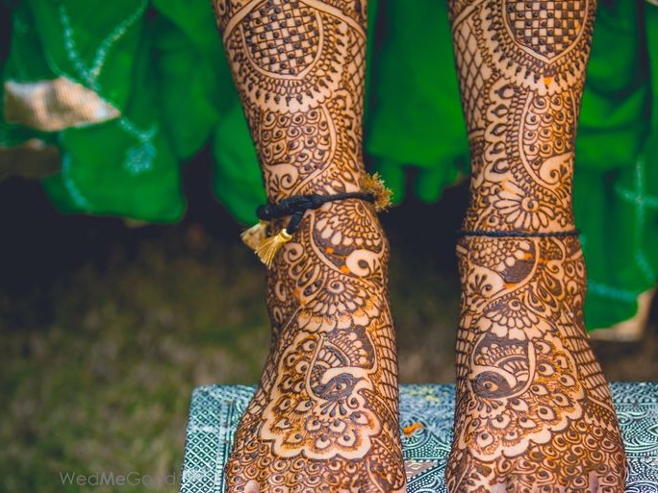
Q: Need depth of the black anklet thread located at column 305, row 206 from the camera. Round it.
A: 83 cm
